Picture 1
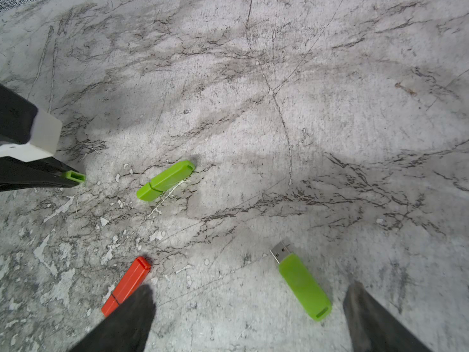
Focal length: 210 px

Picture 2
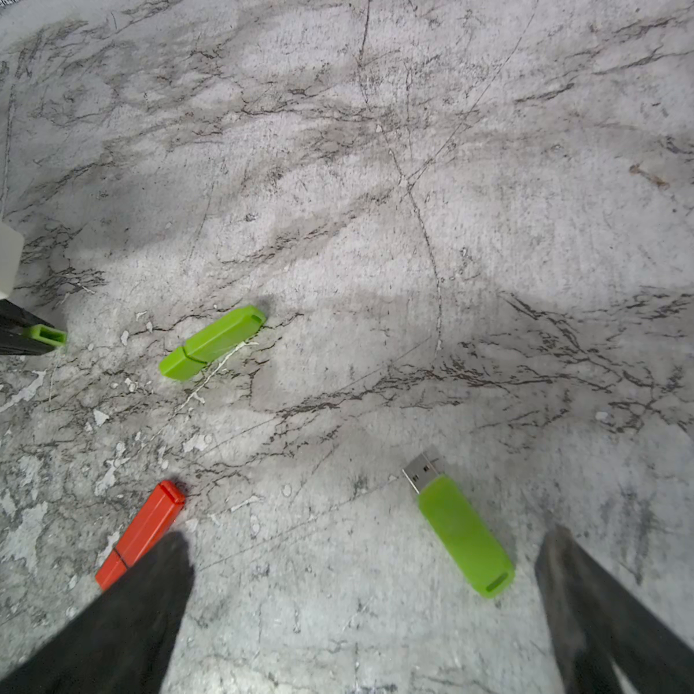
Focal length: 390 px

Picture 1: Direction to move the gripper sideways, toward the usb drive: right.
